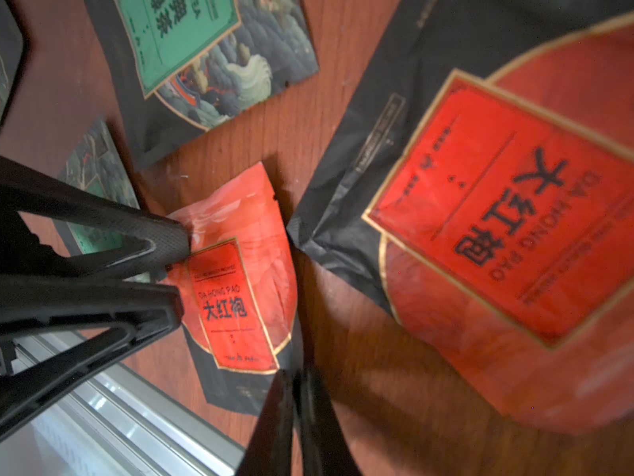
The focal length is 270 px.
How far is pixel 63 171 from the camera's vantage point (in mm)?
137

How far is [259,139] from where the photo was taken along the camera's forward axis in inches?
3.43

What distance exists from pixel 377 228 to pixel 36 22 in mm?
190

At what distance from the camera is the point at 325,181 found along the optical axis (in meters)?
0.081

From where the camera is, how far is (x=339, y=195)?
3.15 inches

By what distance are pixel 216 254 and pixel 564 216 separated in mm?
103

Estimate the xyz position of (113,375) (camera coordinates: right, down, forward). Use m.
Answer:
(-0.132, 0.083, 0.165)

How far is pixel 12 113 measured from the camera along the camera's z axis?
148 millimetres

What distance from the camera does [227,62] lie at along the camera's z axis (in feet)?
0.278

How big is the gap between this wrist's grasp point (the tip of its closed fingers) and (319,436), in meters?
0.031

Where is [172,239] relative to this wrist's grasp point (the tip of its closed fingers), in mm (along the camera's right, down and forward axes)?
(-53, -49, 10)

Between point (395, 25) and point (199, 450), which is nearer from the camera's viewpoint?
point (395, 25)

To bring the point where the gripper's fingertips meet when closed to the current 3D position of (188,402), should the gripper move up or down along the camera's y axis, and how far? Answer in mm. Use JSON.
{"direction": "down", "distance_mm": 31}

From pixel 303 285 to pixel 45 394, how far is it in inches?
3.67

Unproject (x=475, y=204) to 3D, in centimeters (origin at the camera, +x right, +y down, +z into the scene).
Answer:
(3.7, -0.8, 6.6)

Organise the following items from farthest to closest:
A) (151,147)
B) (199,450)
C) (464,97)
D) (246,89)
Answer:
(199,450)
(151,147)
(246,89)
(464,97)

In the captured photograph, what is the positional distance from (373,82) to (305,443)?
0.291 feet

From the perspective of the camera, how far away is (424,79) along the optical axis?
0.065 meters

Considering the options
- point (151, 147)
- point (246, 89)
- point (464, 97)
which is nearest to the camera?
point (464, 97)

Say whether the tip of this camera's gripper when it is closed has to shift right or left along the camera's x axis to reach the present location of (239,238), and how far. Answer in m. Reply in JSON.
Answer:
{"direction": "left", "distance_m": 0.023}

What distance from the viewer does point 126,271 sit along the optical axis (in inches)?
4.25

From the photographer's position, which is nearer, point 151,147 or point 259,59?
point 259,59

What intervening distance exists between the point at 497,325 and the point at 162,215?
125 millimetres

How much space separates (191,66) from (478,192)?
97 mm

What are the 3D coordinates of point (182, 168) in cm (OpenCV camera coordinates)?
(-5.4, -2.6, 10.3)

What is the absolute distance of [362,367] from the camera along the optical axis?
91 mm
